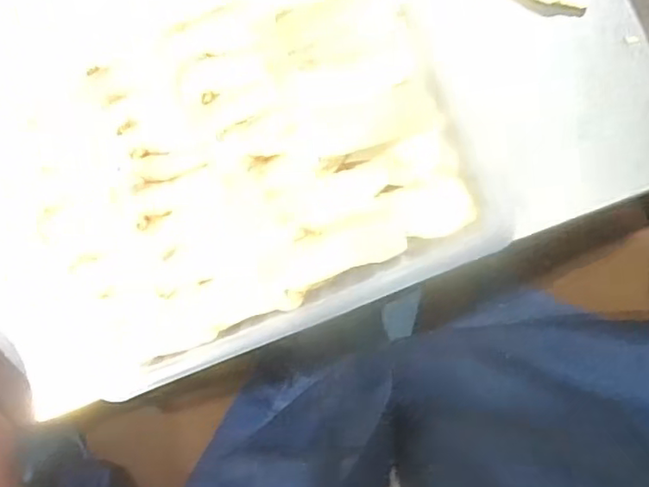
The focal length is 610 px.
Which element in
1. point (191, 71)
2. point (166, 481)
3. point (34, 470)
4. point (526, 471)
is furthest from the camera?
point (166, 481)

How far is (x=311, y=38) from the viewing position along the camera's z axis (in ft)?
0.825

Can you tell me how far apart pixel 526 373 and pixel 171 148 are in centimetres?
17.9

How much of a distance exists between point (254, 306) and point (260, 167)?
0.061 m

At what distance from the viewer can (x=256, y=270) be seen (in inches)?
10.53

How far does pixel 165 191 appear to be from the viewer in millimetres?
265

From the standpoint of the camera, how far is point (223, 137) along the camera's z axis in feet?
0.839

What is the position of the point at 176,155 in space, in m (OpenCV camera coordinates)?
(-0.065, -0.038, 0.266)

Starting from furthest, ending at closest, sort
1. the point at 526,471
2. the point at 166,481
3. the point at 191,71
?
the point at 166,481 → the point at 191,71 → the point at 526,471

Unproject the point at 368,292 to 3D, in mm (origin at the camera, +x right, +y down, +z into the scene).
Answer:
(20, 22, 276)

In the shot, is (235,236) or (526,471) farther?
(235,236)

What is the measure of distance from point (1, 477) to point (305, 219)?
8.05 inches

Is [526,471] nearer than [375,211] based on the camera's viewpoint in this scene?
Yes

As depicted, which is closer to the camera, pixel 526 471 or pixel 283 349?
pixel 526 471

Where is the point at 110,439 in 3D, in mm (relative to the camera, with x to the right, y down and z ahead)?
(-124, 113, 352)

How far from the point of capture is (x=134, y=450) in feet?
1.189

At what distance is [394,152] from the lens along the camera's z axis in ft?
0.878

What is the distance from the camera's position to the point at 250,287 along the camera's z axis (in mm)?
270

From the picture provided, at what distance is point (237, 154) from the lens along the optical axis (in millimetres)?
258

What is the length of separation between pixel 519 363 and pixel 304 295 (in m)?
0.097

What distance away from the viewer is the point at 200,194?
10.40 inches

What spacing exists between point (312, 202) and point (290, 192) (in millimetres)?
11
